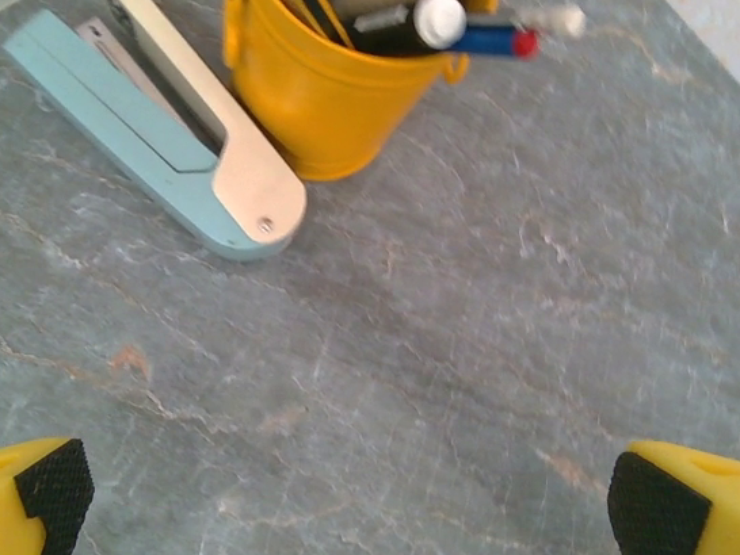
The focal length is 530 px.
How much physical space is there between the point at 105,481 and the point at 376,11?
225mm

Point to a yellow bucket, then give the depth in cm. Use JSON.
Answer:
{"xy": [323, 92], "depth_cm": 20.1}

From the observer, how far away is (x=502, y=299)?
0.309 meters

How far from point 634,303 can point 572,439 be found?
0.095 meters

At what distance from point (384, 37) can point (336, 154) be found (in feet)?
0.265

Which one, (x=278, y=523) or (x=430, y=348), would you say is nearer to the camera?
(x=278, y=523)

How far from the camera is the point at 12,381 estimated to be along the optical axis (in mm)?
226

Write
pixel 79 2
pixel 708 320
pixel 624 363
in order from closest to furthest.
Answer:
pixel 79 2 < pixel 624 363 < pixel 708 320

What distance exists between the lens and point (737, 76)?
1.318 ft

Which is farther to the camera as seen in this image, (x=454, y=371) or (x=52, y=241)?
(x=454, y=371)

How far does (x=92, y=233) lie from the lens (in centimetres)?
24.7

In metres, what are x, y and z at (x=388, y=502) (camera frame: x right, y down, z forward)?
(0.009, 0.113, 0.269)

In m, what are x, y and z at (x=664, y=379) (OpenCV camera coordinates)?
(0.180, 0.063, 0.334)

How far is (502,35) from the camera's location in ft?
0.524

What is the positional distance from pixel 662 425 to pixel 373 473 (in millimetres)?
183

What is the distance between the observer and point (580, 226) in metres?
0.335

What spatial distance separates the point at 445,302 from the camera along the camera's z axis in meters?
0.298

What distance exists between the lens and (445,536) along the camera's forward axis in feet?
0.901
